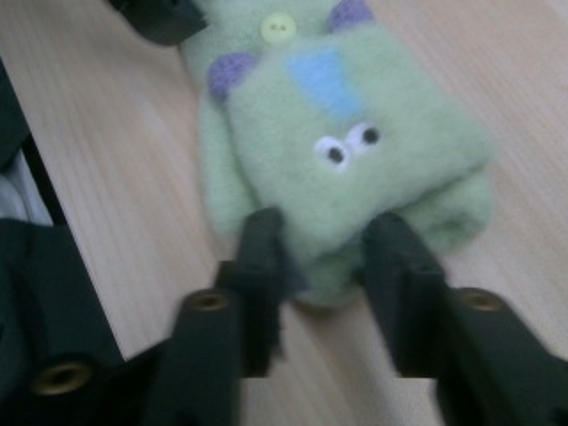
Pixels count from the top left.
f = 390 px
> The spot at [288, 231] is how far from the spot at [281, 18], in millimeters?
about 77 mm
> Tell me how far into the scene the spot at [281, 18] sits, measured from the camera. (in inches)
about 5 in
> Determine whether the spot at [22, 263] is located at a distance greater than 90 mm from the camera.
yep
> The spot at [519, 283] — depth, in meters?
about 0.12 m
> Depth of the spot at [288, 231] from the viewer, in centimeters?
about 9 cm
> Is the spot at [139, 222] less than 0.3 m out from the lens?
yep
